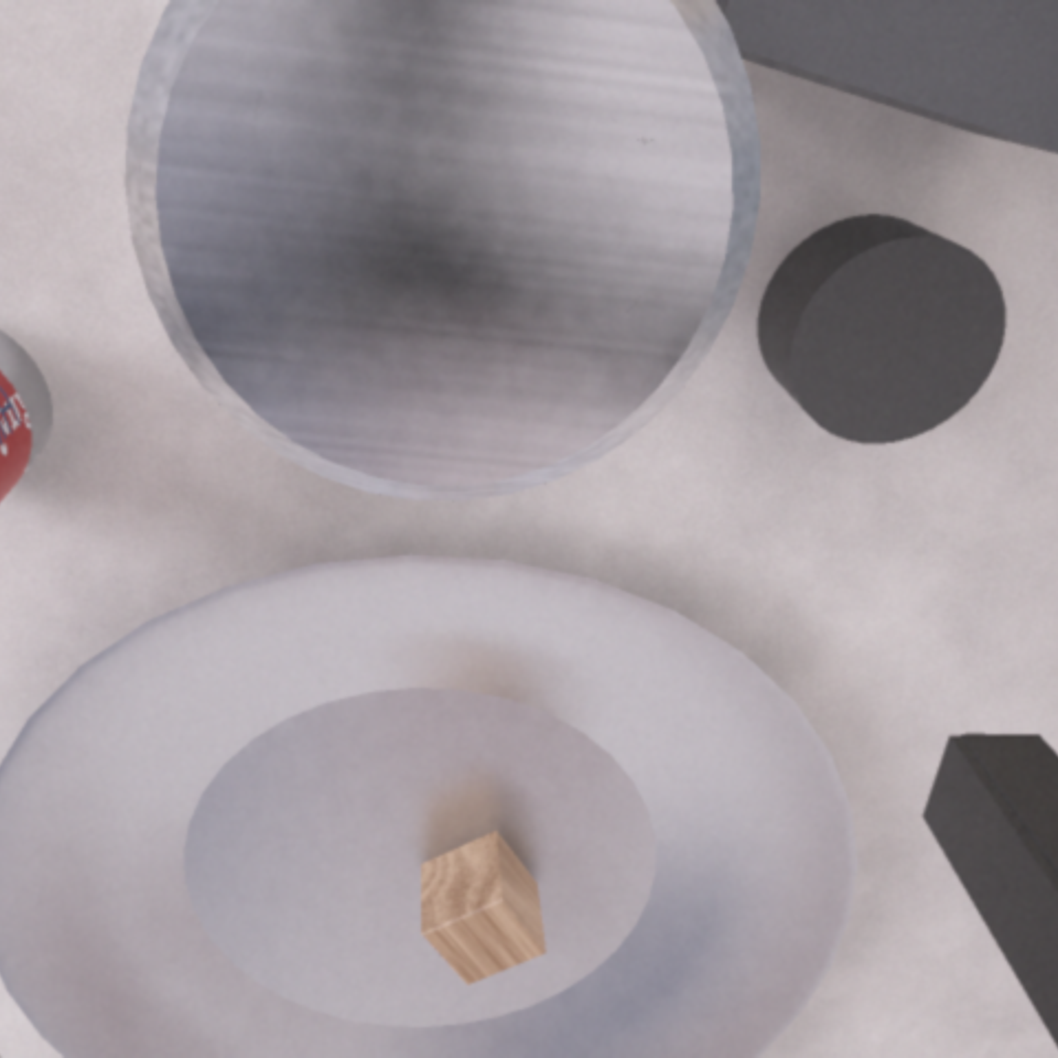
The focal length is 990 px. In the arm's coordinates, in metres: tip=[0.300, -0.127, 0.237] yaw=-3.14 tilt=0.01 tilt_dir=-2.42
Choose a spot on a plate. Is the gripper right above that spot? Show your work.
Plate: pixel (375, 752)
Going straight down, the gripper lands at: (425, 302)
Offset right in the image ≈ -0.013 m
Offset up in the image ≈ -0.130 m
Image right, in the arm's axes = (cos(yaw), sin(yaw)) = (cos(-3.14), sin(-3.14)) = (-1.000, -0.002)
Image up, in the arm's axes = (-sin(yaw), cos(yaw)) = (0.002, -1.000)
Move = offset right × image right + offset up × image up = -0.013 × (-1.000, -0.002) + (-0.130) × (0.002, -1.000) = (0.013, 0.130) m
Goal = tip + move = (0.300, -0.127) + (0.013, 0.130) = (0.313, 0.003) m
Length of the move = √(0.013² + 0.130²) = 0.131 m
Lined up (within 0.02 m)? 0.131 ≥ 0.02, so no
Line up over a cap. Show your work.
Cap: pixel (880, 327)
Going straight down, the gripper lands at: (425, 302)
Offset right in the image ≈ 0.096 m
Offset up in the image ≈ 0.003 m
Image right, in the arm's axes = (cos(yaw), sin(yaw)) = (cos(-3.14), sin(-3.14)) = (-1.000, -0.002)
Image up, in the arm's axes = (-sin(yaw), cos(yaw)) = (0.002, -1.000)
Move = offset right × image right + offset up × image up = 0.096 × (-1.000, -0.002) + 0.003 × (0.002, -1.000) = (-0.096, -0.003) m
Goal = tip + move = (0.300, -0.127) + (-0.096, -0.003) = (0.204, -0.130) m
Length of the move = √((-0.096)² + (-0.003)²) = 0.096 m
Lined up before the move (within 0.02 m)? 0.096 ≥ 0.02, so no
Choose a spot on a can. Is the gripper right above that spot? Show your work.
Can: pixel (441, 223)
Going straight down, the gripper lands at: (425, 302)
Offset right in the image ≈ 0.001 m
Offset up in the image ≈ 0.042 m
Image right, in the arm's axes = (cos(yaw), sin(yaw)) = (cos(-3.14), sin(-3.14)) = (-1.000, -0.002)
Image up, in the arm's axes = (-sin(yaw), cos(yaw)) = (0.002, -1.000)
Move = offset right × image right + offset up × image up = 0.001 × (-1.000, -0.002) + 0.042 × (0.002, -1.000) = (-0.001, -0.042) m
Goal = tip + move = (0.300, -0.127) + (-0.001, -0.042) = (0.299, -0.169) m
Length of the move = √((-0.001)² + (-0.042)²) = 0.042 m
Lined up (within 0.02 m)? 0.042 ≥ 0.02, so no
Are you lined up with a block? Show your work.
Block: pixel (481, 909)
Going straight down, the gripper lands at: (425, 302)
Offset right in the image ≈ 0.018 m
Offset up in the image ≈ -0.164 m
Image right, in the arm's axes = (cos(yaw), sin(yaw)) = (cos(-3.14), sin(-3.14)) = (-1.000, -0.002)
Image up, in the arm's axes = (-sin(yaw), cos(yaw)) = (0.002, -1.000)
Move = offset right × image right + offset up × image up = 0.018 × (-1.000, -0.002) + (-0.164) × (0.002, -1.000) = (-0.018, 0.164) m
Goal = tip + move = (0.300, -0.127) + (-0.018, 0.164) = (0.282, 0.037) m
Length of the move = √((-0.018)² + 0.164²) = 0.165 m
Lined up (within 0.02 m)? 0.165 ≥ 0.02, so no
